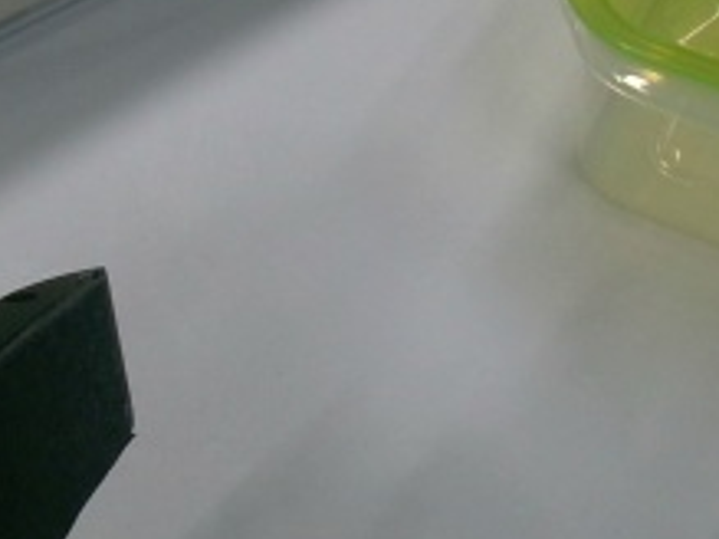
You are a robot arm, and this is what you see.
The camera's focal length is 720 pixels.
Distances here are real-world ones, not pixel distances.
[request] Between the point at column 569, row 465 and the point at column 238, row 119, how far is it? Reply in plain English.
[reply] The segment joining the point at column 238, row 119 and the point at column 569, row 465 has a length of 113 millimeters.
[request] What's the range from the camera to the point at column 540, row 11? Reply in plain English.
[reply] The camera depth at the point at column 540, row 11 is 203 millimeters.
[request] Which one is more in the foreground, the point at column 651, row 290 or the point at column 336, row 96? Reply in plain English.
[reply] When the point at column 651, row 290 and the point at column 336, row 96 are compared by distance to the camera, the closer is the point at column 651, row 290.
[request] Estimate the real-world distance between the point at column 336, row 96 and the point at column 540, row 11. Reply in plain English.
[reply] The real-world distance between the point at column 336, row 96 and the point at column 540, row 11 is approximately 66 millimeters.
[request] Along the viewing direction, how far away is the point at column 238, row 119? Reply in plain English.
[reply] The camera depth at the point at column 238, row 119 is 180 millimeters.
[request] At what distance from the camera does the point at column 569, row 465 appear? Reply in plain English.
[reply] The point at column 569, row 465 appears at a camera distance of 129 millimeters.
